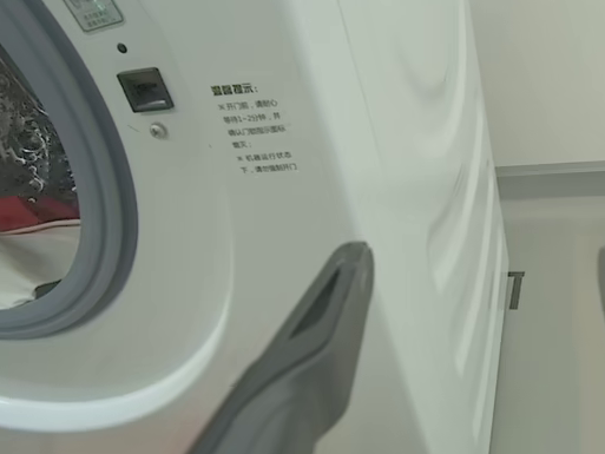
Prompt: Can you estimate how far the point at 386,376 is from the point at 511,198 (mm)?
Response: around 754mm

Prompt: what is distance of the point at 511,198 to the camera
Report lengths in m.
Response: around 1.023m

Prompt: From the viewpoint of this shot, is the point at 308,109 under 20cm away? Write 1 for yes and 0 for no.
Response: 0

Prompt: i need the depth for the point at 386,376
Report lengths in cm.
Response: around 36.1cm

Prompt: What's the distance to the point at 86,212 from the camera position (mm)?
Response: around 378mm

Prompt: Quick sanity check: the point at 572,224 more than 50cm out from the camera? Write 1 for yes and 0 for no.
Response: 1

